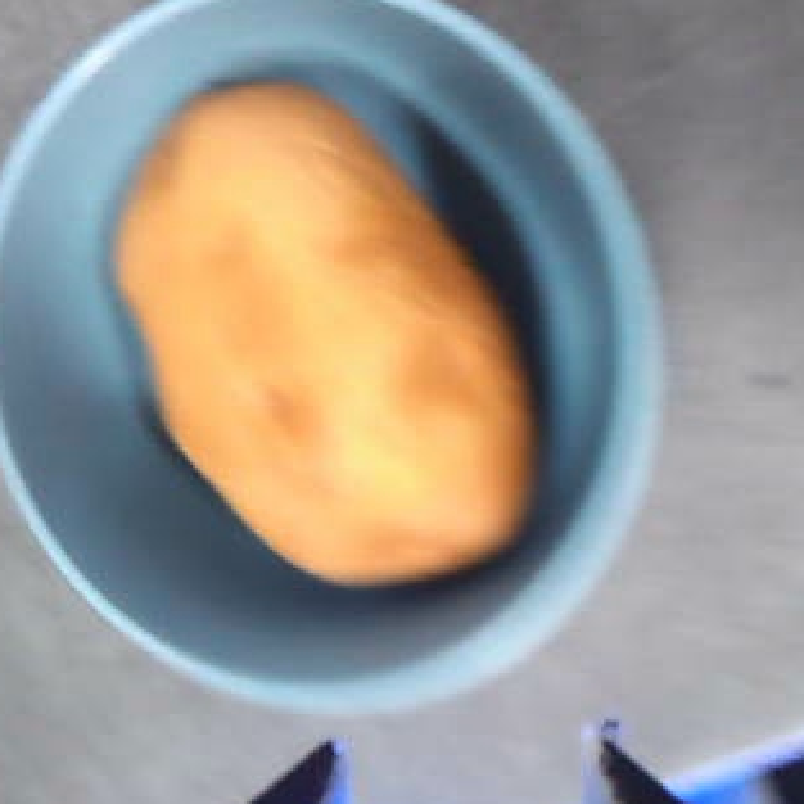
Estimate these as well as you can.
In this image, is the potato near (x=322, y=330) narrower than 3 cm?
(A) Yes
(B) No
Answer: B
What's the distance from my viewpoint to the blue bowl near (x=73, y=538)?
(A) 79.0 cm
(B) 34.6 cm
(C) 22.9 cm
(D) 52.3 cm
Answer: C
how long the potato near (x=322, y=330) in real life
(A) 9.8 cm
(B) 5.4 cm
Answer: A
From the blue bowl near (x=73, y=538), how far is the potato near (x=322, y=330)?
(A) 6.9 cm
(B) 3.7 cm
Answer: A
